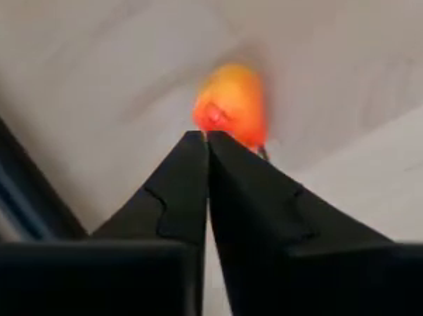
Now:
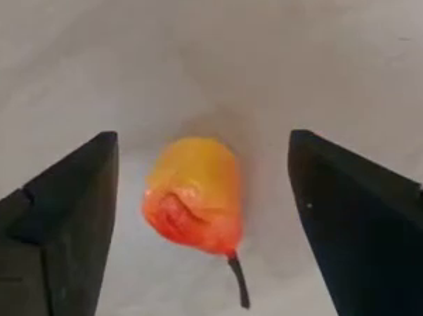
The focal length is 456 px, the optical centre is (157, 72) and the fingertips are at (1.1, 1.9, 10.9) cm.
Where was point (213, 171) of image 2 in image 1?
[241, 87]
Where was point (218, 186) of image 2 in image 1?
[244, 95]
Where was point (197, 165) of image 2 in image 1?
[229, 83]
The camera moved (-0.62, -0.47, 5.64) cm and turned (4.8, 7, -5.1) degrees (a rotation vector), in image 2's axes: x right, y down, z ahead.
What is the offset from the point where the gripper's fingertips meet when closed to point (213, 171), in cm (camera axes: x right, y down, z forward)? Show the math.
Match in image 1: (241, 87)
Lens distortion: small
Corrected for the turn = (241, 87) rotated by (-4.8, -7, 5.1) degrees = (181, 130)
Parallax in y = 130 - 171 = -41 px
Pixels from centre = 130 - 72 = 58 px
Depth = (focal length * move down - pixels from centre * move ahead) / parallax = (456 * (-0.47) - 58 * 5.64) / (-41) = (-214.32 - 327.12) / (-41) = -541.44 / (-41) = 13.2 cm
Right of the camera = (x - centre x) * depth / focal length = (213 - 157) * 13.2 / 456 = 1.6 cm
Down from the camera = (y - centre y) * depth / focal length = (171 - 72) * 13.2 / 456 = 2.9 cm
Offset = (right, down, depth) - fingertips = (1.6, 2.9, 13.2) - (1.1, 1.9, 10.9) = (0.5, 1.0, 2.3) cm
Is that point where the fingertips would close? no
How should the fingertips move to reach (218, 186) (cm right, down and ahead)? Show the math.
Match in image 1: (244, 95)
Lens distortion: small
Corrected for the turn = (244, 95) rotated by (-4.8, -7, 5.1) degrees = (184, 138)
Parallax in y = 138 - 186 = -48 px
Pixels from centre = 138 - 72 = 66 px
Depth = (focal length * move down - pixels from centre * move ahead) / parallax = (456 * (-0.47) - 66 * 5.64) / (-48) = (-214.32 - 372.24) / (-48) = -586.56 / (-48) = 12.2 cm
Right of the camera = (x - centre x) * depth / focal length = (218 - 157) * 12.2 / 456 = 1.6 cm
Down from the camera = (y - centre y) * depth / focal length = (186 - 72) * 12.2 / 456 = 3.0 cm
Offset = (right, down, depth) - fingertips = (1.6, 3.0, 12.2) - (1.1, 1.9, 10.9) = (0.5, 1.1, 1.3) cm
Is that point where the fingertips would close? maybe
